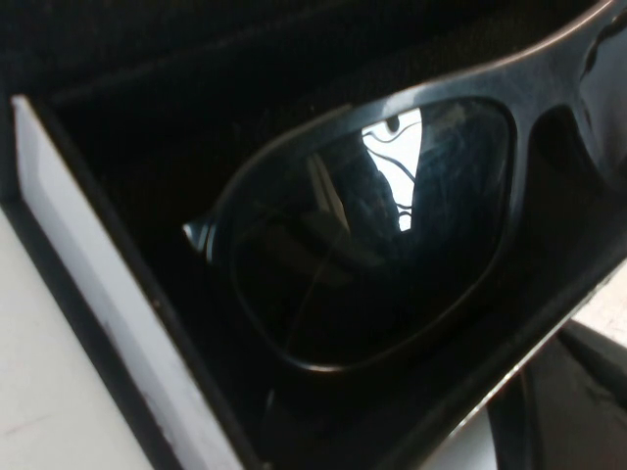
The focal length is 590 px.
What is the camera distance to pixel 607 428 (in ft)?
0.250

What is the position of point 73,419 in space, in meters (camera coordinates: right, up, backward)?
(-0.040, -0.030, -0.102)

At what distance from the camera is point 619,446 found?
0.234 ft

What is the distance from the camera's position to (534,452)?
71mm

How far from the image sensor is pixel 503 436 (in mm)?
102

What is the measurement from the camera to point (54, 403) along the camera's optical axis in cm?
10.2

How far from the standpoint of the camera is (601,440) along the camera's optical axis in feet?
0.240

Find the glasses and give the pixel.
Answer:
(373,225)

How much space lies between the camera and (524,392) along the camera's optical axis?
87 millimetres

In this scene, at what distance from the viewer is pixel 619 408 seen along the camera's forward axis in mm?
81
